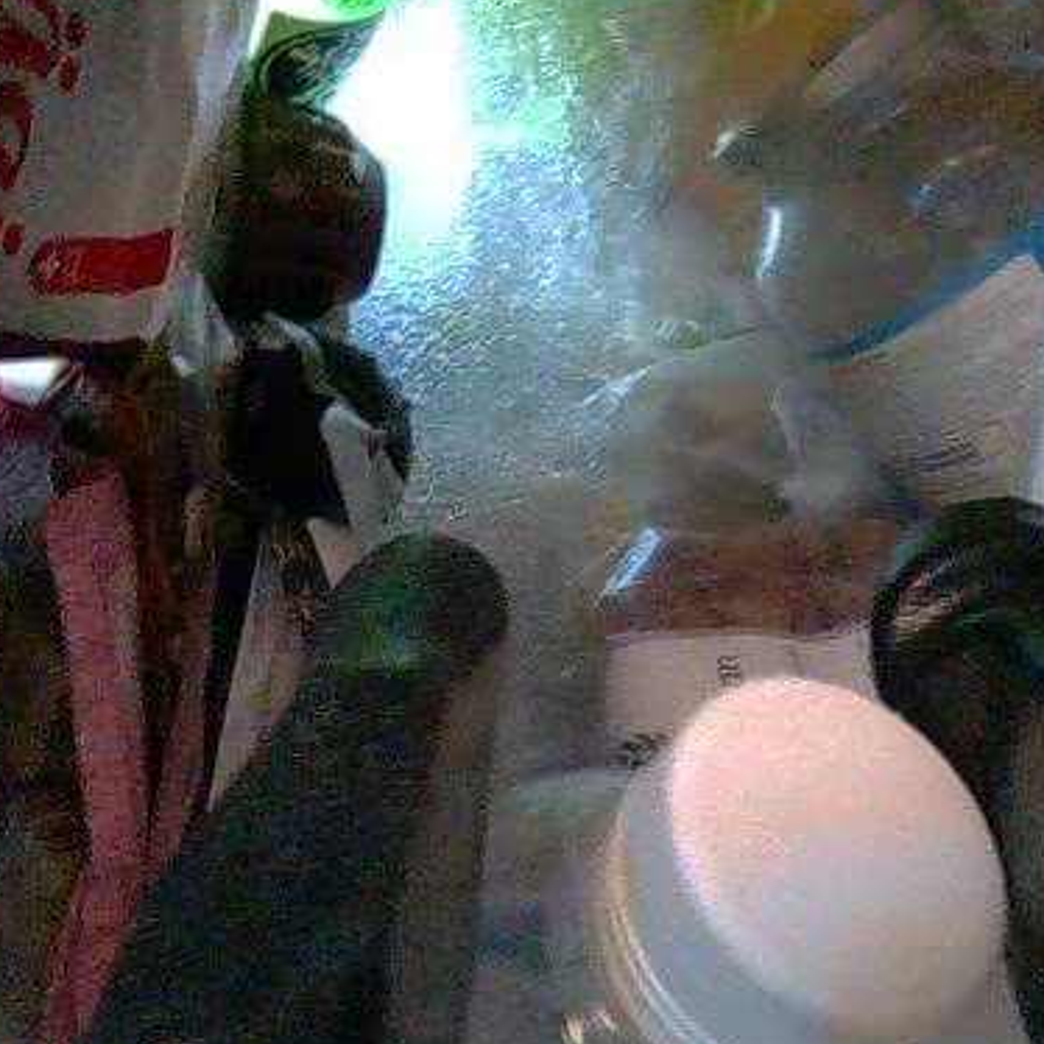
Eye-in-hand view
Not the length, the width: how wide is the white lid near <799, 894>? The white lid near <799, 894> is roughly 2.8cm across.
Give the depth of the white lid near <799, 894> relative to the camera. In camera coordinates, the white lid near <799, 894> has a depth of 7.4cm.
